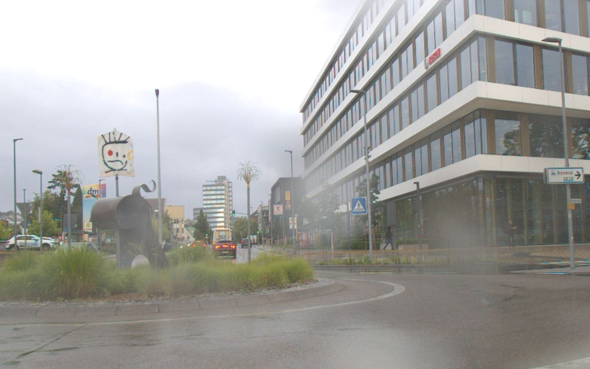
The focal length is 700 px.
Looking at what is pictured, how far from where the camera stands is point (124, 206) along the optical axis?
61.4 ft

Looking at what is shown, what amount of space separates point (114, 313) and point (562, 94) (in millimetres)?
43864

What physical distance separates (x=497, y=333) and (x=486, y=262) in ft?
73.7

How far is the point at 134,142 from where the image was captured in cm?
1865

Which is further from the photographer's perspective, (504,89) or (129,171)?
(504,89)

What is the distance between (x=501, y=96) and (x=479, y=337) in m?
40.1

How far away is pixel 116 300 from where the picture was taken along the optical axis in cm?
1418

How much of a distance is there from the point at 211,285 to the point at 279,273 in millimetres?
1662

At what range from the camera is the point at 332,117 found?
34.2m

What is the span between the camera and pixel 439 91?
5454 cm

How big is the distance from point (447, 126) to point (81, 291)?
150 ft

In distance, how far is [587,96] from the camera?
5130cm

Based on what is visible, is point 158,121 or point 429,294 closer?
point 429,294

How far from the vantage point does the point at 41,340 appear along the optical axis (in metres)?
14.6

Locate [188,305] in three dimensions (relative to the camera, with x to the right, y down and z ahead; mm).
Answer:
(-2036, 2208, 13429)

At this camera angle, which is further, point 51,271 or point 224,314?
point 51,271

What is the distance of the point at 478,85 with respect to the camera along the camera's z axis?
1791 inches

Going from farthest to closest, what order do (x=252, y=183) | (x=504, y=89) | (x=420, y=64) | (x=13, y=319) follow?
(x=420, y=64), (x=504, y=89), (x=252, y=183), (x=13, y=319)

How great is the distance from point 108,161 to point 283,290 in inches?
243

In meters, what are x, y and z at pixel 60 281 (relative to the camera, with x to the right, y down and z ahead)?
(-4.89, 1.93, 14.78)

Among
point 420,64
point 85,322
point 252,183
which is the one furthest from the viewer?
point 420,64

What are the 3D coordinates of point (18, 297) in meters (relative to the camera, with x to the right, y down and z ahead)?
(-5.72, 2.24, 14.65)

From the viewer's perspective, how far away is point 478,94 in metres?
45.5
